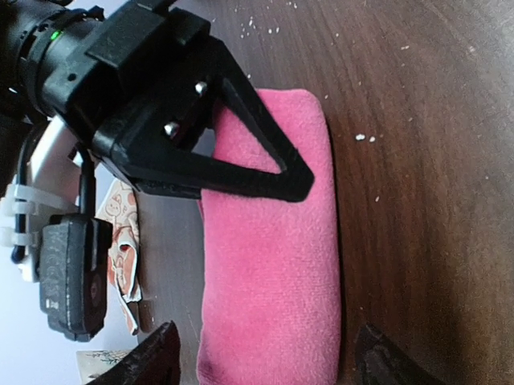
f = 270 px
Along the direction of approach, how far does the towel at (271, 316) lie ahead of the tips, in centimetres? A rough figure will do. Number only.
1

